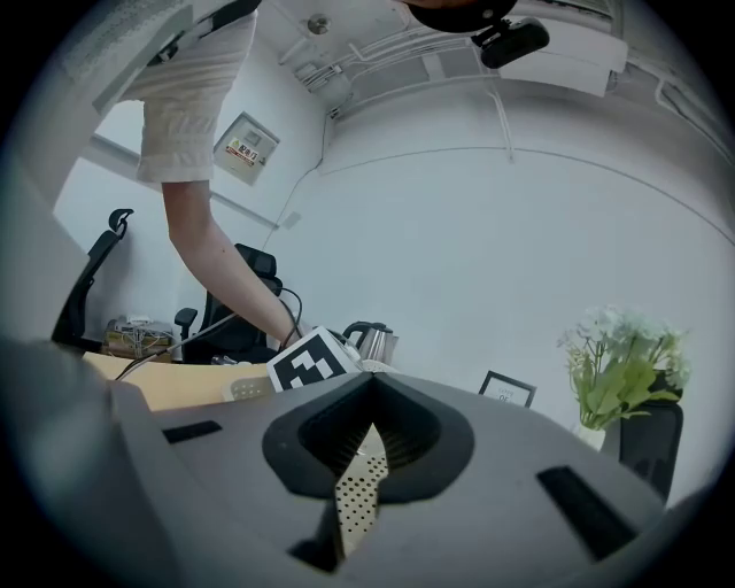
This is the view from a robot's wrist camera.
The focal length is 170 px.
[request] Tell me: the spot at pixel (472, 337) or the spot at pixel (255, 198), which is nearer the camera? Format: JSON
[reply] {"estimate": "spot at pixel (472, 337)"}
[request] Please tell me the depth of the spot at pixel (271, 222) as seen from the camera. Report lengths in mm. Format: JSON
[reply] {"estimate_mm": 1323}
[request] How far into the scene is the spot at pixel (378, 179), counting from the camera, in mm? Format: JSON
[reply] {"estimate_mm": 1034}
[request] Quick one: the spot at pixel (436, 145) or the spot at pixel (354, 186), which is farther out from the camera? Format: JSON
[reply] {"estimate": "spot at pixel (354, 186)"}
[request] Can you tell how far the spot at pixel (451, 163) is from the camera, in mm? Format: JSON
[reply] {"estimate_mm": 786}
